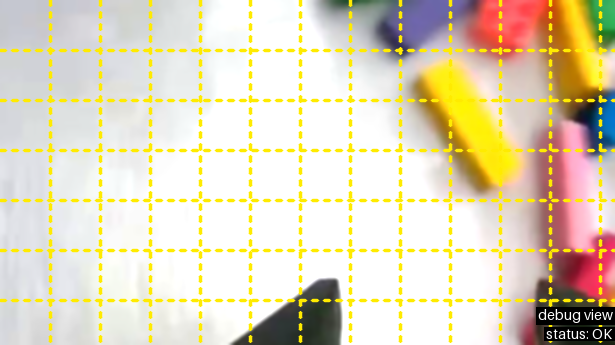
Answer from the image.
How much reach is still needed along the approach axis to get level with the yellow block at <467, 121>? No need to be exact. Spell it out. twenty-one centimetres
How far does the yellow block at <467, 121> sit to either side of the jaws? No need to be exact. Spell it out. right by four centimetres
